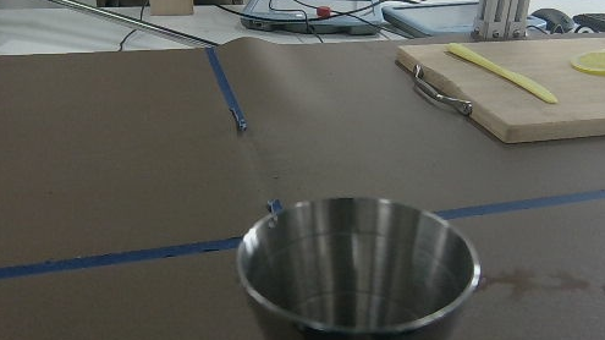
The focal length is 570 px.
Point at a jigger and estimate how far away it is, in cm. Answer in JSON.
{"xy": [357, 284], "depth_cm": 19.5}
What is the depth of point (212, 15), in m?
1.271
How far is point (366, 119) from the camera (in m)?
0.519
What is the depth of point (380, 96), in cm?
57.5
